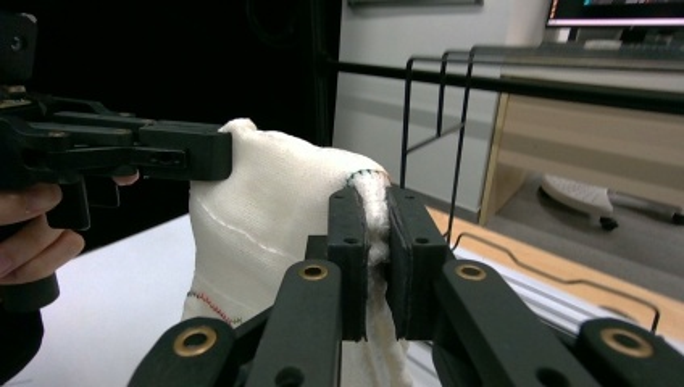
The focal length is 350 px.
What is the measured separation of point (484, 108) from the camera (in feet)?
4.676

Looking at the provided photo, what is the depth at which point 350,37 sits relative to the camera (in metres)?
1.706

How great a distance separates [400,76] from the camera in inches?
50.17

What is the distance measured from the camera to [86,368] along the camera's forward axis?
1.069 feet

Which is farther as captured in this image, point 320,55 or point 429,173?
point 429,173

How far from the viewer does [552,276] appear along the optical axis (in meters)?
0.451

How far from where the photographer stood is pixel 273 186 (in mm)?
153

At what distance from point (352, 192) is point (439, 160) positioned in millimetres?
1612

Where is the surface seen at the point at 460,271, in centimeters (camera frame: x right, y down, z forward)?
(2.4, 1.6, 6.9)

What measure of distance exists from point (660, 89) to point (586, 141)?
10.13 inches

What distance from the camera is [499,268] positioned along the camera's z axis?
1.458 feet

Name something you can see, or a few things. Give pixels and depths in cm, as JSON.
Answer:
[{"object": "cloth", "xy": [258, 218], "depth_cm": 15.2}]

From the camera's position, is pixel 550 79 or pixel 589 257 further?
pixel 589 257

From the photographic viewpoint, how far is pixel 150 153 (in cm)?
15.9

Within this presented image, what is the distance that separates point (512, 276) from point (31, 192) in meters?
0.453

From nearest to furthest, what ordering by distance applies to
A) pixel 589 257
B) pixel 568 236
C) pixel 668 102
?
pixel 668 102 → pixel 589 257 → pixel 568 236

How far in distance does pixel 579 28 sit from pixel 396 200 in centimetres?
181.8

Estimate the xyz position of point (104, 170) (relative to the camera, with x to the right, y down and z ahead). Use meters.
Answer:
(-0.107, -0.010, 0.157)
